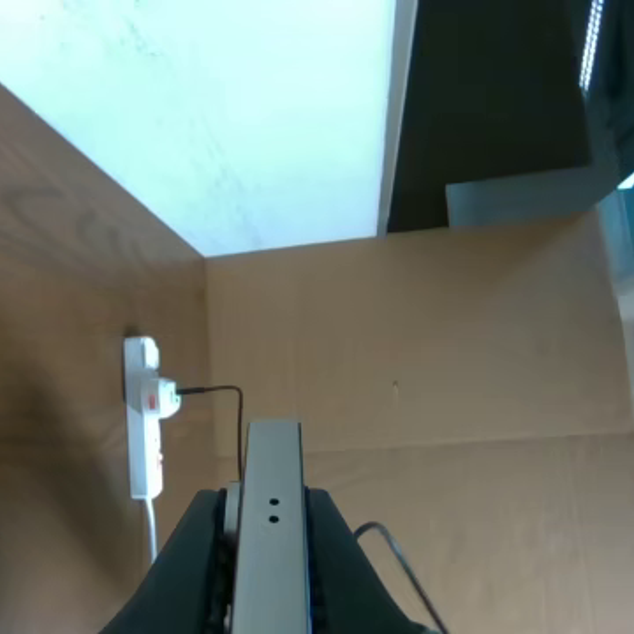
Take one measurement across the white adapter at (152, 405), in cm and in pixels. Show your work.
Physical span ~ 20.5 cm
Opposite edges: (149, 339), (157, 496)
Apparent span = sqrt((157 - 149)**2 + (496 - 339)**2) = 157 px
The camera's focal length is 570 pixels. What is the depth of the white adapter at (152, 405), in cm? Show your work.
Depth = focal length * physical span / apparent span = 570 * 20.5 / 157 = 74.4 cm
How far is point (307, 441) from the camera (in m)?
1.093
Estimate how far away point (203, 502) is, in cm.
8.5
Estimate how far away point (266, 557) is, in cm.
7.6
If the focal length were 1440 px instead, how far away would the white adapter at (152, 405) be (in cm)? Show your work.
Depth = focal length * physical span / apparent span = 1440 * 20.5 / 157 = 188.0 cm
